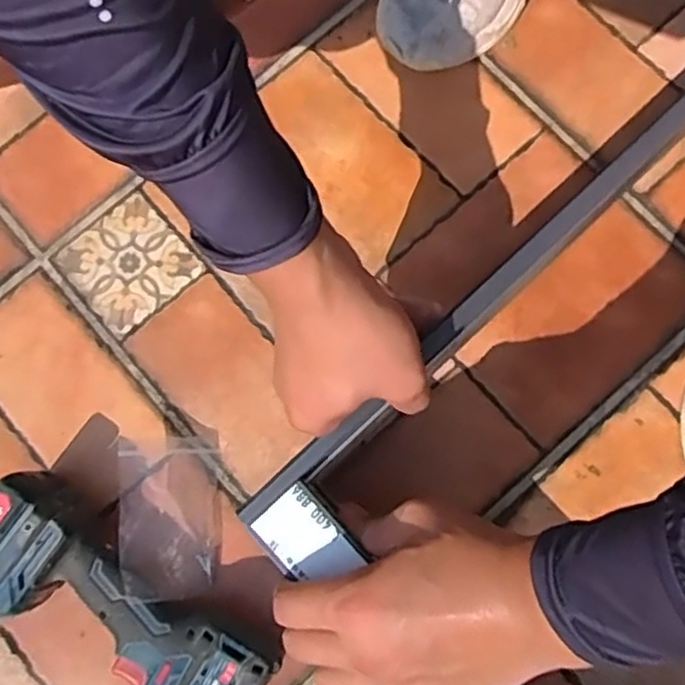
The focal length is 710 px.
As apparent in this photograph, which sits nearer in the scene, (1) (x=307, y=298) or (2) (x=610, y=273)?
(1) (x=307, y=298)

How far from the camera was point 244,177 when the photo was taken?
0.29 meters

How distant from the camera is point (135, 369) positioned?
567 mm

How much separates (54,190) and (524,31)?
0.42 m

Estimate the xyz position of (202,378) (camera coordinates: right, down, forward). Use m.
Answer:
(-0.112, 0.029, 0.568)

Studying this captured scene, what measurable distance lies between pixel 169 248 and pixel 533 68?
34.4 centimetres

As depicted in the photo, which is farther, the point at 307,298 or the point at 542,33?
the point at 542,33

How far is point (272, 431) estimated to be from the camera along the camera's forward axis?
55.3 centimetres

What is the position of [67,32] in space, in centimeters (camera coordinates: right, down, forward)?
(-9.0, -10.1, 23.2)

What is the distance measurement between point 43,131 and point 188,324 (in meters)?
0.21

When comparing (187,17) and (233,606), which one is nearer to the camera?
(187,17)

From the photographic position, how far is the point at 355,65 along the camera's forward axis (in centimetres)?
61.3

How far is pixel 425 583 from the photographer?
1.103 feet

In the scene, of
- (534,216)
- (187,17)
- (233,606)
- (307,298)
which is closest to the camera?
(187,17)

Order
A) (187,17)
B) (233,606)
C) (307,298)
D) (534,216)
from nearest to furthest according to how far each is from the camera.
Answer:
(187,17)
(307,298)
(233,606)
(534,216)

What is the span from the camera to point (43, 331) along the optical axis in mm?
572

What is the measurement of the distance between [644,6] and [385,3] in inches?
8.96

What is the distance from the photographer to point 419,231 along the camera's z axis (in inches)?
22.89

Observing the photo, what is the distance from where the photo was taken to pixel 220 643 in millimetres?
467

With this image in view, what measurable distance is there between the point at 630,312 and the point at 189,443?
1.187 feet

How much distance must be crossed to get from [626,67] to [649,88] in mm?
26

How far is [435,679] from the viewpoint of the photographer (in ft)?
1.13

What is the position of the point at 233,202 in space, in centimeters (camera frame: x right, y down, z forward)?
(-4.4, -5.7, 28.9)
